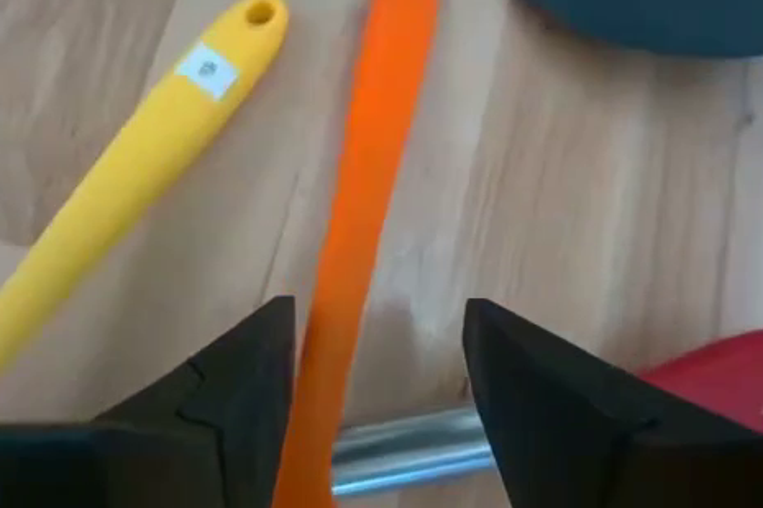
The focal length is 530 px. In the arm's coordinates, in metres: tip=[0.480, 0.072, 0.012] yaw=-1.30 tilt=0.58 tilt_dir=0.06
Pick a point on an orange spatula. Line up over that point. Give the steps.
Orange spatula: pixel (356, 210)
Where the gripper would land: (370, 320)
Error right in the image ≈ -0.003 m
Error up in the image ≈ 0.025 m
Image right, in the arm's axes = (cos(yaw), sin(yaw)) = (cos(-1.30), sin(-1.30)) = (0.267, -0.964)
Image up, in the arm's axes = (-sin(yaw), cos(yaw)) = (0.964, 0.267)
Move = error right × image right + error up × image up = -0.003 × (0.267, -0.964) + 0.025 × (0.964, 0.267) = (0.023, 0.010) m
Goal = tip + move = (0.480, 0.072) + (0.023, 0.010) = (0.503, 0.082) m
Distance to move = √(0.023² + 0.010²) = 0.025 m
Lined up before the move (within 0.02 m)? 0.025 ≥ 0.02, so no
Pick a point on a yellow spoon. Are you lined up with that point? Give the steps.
Yellow spoon: pixel (118, 185)
Where the gripper would land: (370, 320)
Error right in the image ≈ -0.056 m
Error up in the image ≈ 0.027 m
Image right, in the arm's axes = (cos(yaw), sin(yaw)) = (cos(-1.30), sin(-1.30)) = (0.267, -0.964)
Image up, in the arm's axes = (-sin(yaw), cos(yaw)) = (0.964, 0.267)
Move = error right × image right + error up × image up = -0.056 × (0.267, -0.964) + 0.027 × (0.964, 0.267) = (0.011, 0.061) m
Goal = tip + move = (0.480, 0.072) + (0.011, 0.061) = (0.491, 0.133) m
Distance to move = √(0.011² + 0.061²) = 0.062 m
Lined up (within 0.02 m)? 0.062 ≥ 0.02, so no
